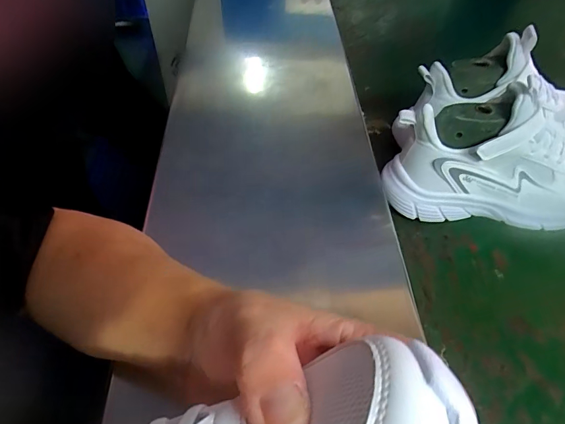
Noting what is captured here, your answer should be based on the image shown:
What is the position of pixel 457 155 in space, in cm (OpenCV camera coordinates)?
(16.5, -5.3, 36.6)

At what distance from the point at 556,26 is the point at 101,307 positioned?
1.401m

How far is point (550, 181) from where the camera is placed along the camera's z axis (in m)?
0.385

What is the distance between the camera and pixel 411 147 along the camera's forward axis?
0.380m

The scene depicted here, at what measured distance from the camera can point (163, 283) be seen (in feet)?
0.727

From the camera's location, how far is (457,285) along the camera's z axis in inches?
14.34

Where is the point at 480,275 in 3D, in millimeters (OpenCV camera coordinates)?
(193, 62, 375)

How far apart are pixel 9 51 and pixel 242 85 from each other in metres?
0.864

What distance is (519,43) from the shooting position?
39.4cm

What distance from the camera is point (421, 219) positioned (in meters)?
0.410

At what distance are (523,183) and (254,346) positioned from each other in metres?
0.364

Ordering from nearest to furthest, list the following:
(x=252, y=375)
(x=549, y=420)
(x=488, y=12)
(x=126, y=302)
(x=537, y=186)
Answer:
1. (x=252, y=375)
2. (x=126, y=302)
3. (x=549, y=420)
4. (x=537, y=186)
5. (x=488, y=12)

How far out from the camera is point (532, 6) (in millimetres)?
1063

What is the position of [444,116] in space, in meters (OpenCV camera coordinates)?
(0.149, -0.088, 0.356)

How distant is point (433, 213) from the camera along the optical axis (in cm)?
40.5

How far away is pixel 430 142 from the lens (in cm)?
36.1

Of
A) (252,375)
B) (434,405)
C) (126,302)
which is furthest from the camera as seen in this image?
(126,302)

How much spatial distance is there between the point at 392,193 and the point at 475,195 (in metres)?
0.080

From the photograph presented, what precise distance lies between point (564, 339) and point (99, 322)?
1.257 ft

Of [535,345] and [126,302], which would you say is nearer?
[126,302]

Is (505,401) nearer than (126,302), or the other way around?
(126,302)

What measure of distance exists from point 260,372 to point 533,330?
0.327 m

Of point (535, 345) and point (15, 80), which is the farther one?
point (15, 80)
